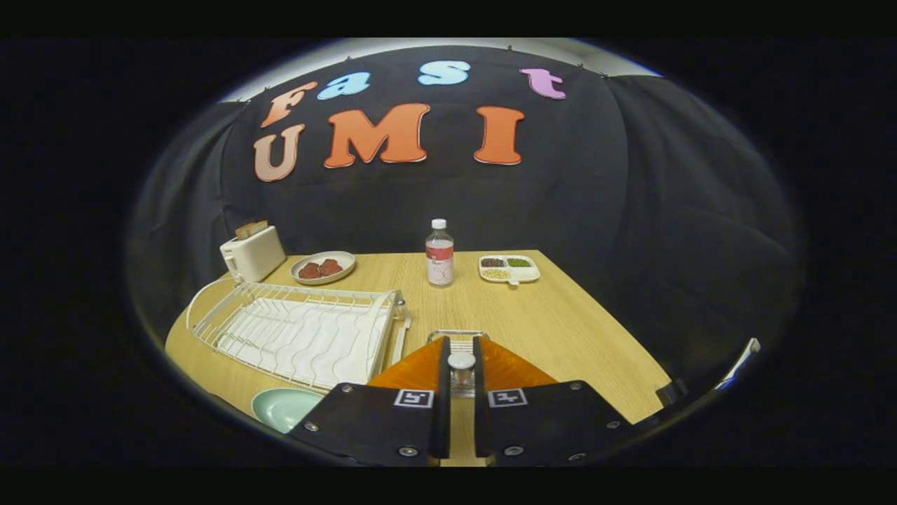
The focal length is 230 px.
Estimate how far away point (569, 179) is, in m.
0.649
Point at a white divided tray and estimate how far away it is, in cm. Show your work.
Pixel: (509, 268)
Endpoints: (478, 270), (538, 270)
Size in pixels = 538 - 478 = 60 px
True size ≈ 16.0 cm
Distance = focal length * true size / size in pixels = 230 * 16.0 / 60 = 61.3 cm
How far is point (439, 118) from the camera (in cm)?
54.8
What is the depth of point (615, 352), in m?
0.297
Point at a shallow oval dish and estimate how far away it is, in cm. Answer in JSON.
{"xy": [323, 267], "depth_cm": 56.5}
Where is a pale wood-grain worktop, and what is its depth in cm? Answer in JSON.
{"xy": [560, 322], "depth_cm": 39.4}
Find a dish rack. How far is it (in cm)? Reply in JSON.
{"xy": [298, 330], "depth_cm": 33.5}
